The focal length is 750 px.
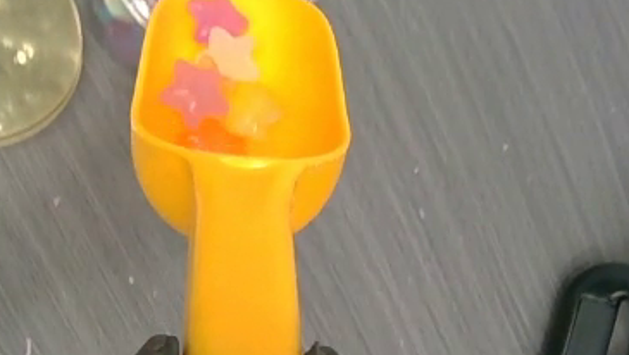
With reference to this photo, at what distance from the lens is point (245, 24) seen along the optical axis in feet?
0.761

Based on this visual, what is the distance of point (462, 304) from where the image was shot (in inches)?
15.13

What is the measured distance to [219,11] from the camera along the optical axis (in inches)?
9.18

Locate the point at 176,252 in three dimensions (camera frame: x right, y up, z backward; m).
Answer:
(-0.060, -0.033, -0.319)

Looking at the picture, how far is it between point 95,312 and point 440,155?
0.619 ft

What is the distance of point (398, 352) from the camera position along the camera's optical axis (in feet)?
1.195

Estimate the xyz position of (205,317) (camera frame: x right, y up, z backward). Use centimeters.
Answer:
(-2.0, -2.6, -13.7)

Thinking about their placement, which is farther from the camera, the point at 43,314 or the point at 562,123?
the point at 562,123

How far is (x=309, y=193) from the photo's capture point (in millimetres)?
186

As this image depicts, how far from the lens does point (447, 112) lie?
39.1 cm

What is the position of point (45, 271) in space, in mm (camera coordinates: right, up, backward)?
(-110, -38, -294)

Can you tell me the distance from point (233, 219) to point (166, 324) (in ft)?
0.565

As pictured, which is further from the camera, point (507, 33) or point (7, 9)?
point (507, 33)

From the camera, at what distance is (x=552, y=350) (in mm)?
408

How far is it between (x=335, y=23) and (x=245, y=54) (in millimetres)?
149

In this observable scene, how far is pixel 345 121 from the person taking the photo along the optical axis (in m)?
0.203

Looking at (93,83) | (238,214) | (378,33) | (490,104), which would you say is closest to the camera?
(238,214)

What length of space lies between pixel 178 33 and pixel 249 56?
0.87 inches

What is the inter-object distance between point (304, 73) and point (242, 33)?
0.98 inches

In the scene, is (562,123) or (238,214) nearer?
(238,214)

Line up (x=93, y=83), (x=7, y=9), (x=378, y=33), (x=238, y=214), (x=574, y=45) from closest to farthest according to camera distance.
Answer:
1. (x=238, y=214)
2. (x=7, y=9)
3. (x=93, y=83)
4. (x=378, y=33)
5. (x=574, y=45)

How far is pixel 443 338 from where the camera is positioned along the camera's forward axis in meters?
0.377

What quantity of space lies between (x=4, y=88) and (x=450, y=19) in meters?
0.224
